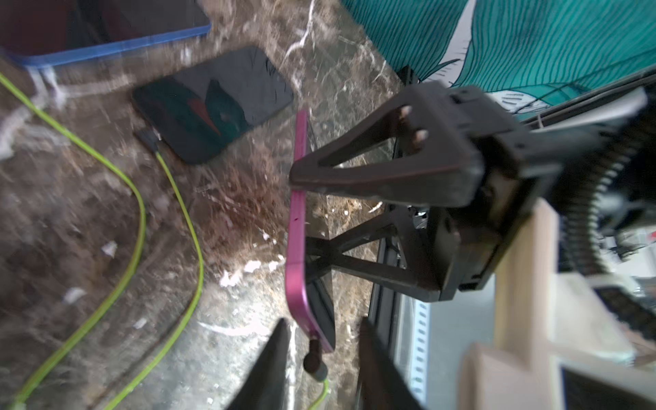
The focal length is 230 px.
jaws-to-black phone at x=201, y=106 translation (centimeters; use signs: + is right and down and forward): [-10.9, -6.4, 15.9]
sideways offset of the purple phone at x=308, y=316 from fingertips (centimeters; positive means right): -0.6
